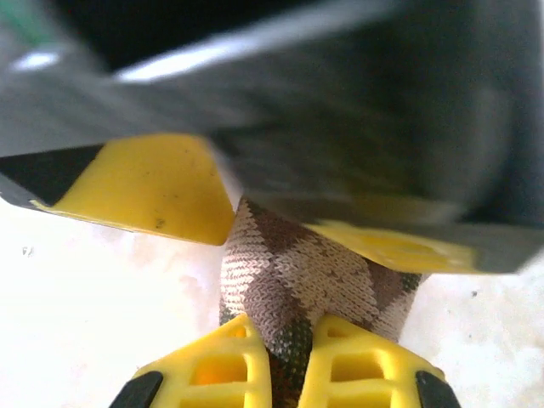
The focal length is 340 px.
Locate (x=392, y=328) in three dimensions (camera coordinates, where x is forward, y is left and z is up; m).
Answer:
(0.095, -0.034, -0.034)

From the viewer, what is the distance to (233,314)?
0.290ft

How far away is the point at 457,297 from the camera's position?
0.12 meters

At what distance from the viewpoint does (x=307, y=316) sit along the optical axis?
79 millimetres

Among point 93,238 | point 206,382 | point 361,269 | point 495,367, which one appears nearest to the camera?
point 206,382

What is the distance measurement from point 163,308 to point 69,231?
0.05 m

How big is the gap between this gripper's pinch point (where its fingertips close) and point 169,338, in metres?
0.05

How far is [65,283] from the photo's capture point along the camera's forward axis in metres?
0.13

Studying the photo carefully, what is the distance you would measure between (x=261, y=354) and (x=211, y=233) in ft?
0.20

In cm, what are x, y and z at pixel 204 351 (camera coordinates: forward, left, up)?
(7.0, 1.4, -3.0)

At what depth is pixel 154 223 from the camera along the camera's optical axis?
0.10m

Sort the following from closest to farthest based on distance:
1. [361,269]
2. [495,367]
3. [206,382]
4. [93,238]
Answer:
[206,382] → [361,269] → [495,367] → [93,238]

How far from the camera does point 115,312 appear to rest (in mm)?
128

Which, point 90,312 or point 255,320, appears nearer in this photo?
point 255,320

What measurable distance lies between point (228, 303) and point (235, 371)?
23mm

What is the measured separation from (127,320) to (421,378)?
0.11 meters

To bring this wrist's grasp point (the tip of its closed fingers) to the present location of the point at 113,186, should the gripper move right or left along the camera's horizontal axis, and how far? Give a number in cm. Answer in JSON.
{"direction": "left", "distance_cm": 4.5}

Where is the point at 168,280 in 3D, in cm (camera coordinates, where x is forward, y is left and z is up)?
(13.1, 4.1, -2.8)

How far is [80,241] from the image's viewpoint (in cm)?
13.7

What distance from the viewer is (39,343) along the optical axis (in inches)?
4.92

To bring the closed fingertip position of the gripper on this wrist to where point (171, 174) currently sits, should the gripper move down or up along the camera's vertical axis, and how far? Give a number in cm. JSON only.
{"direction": "up", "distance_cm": 4.6}

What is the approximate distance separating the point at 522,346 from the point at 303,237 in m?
0.10

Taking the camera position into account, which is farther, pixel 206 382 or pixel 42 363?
pixel 42 363

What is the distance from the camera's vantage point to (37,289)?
0.13 meters

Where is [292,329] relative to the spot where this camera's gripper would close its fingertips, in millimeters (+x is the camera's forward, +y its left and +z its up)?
(-14, -4, 7)
